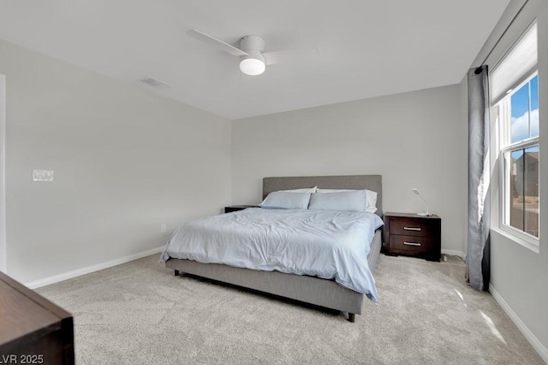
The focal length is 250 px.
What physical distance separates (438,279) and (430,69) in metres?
2.46

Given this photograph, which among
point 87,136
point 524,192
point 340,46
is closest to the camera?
point 524,192

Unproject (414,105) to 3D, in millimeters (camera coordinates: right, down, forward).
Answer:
(2166, -1178, 3761)

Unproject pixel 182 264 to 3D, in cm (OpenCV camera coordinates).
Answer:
(-99, 89, 268)

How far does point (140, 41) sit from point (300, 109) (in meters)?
2.86

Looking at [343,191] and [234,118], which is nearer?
[343,191]

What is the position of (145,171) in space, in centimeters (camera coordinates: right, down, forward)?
(-187, -15, 362)

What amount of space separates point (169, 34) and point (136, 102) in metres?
1.58

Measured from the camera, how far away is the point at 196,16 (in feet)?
6.67

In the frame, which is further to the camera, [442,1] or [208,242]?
[208,242]

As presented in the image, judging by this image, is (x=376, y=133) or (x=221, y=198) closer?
(x=376, y=133)

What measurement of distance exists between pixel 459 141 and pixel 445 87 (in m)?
0.84

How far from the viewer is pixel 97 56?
267 cm

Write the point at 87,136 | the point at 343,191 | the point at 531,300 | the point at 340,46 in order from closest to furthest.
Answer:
the point at 531,300, the point at 340,46, the point at 87,136, the point at 343,191

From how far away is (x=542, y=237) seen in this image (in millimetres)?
1516

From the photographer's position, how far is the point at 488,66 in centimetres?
233

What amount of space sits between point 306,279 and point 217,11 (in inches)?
89.7

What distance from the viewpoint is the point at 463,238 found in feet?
11.3

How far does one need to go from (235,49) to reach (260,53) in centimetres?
31

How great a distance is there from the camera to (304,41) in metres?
2.39

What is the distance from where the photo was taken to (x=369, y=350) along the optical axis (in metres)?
1.58

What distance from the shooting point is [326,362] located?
4.87 feet

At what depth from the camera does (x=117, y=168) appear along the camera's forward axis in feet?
10.8
